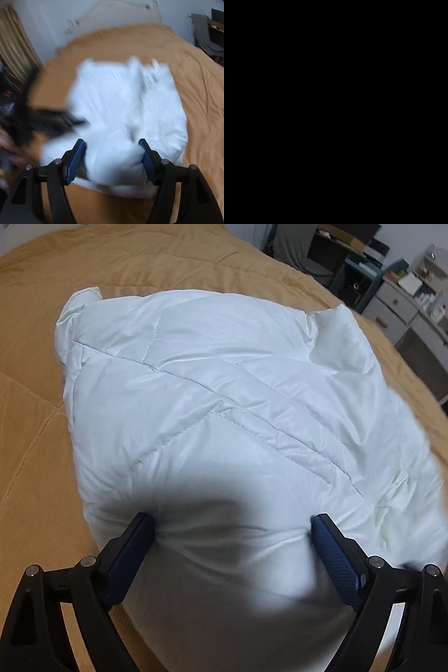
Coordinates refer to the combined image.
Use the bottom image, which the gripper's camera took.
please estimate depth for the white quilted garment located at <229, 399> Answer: about 13.2cm
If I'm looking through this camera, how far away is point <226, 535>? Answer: about 9.6cm
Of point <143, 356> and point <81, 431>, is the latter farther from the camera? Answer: no
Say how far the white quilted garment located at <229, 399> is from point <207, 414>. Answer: about 1.8cm
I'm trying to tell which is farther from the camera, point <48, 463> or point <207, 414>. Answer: point <48, 463>
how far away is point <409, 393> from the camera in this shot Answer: about 40.0cm
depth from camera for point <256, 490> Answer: about 10.6cm
